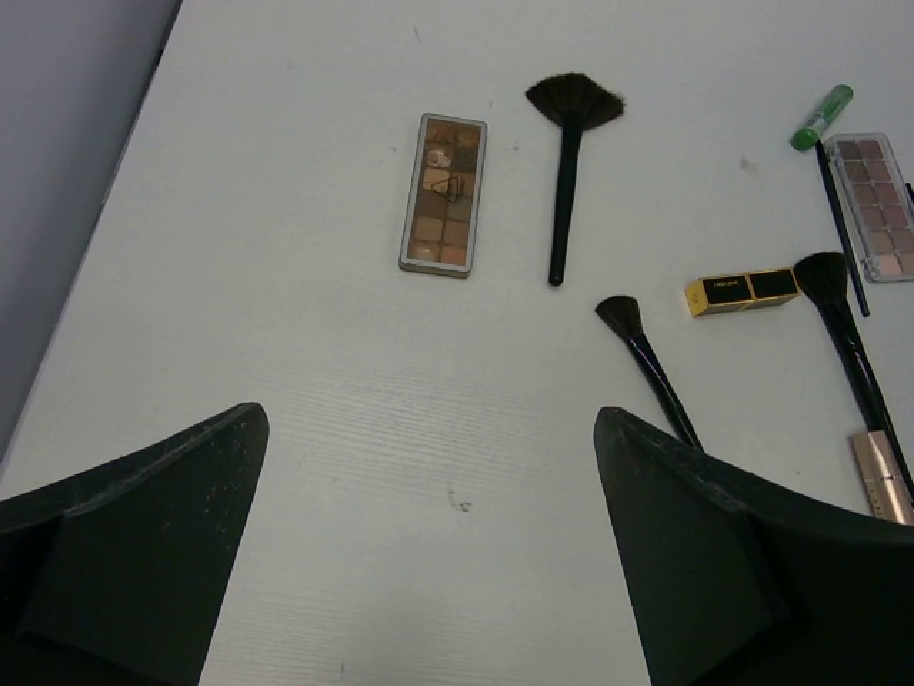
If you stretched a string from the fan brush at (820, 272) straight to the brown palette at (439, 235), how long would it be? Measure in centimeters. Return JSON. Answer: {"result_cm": 28.5}
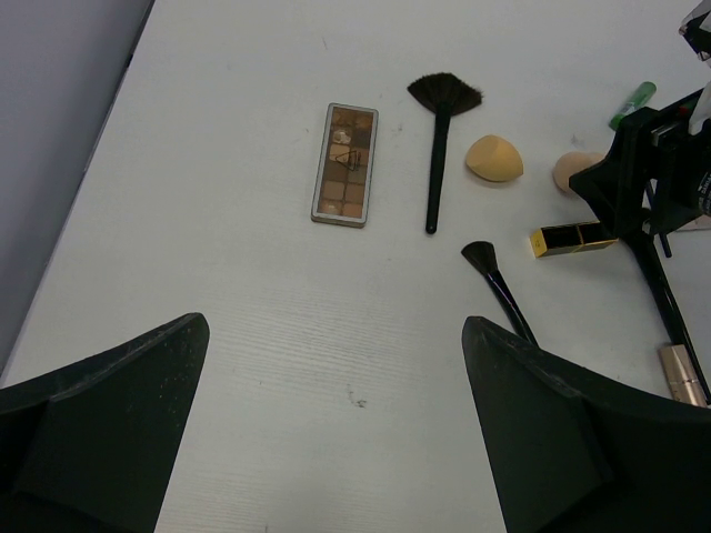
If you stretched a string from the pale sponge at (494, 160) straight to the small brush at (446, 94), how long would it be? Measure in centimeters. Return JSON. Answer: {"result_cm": 10.1}
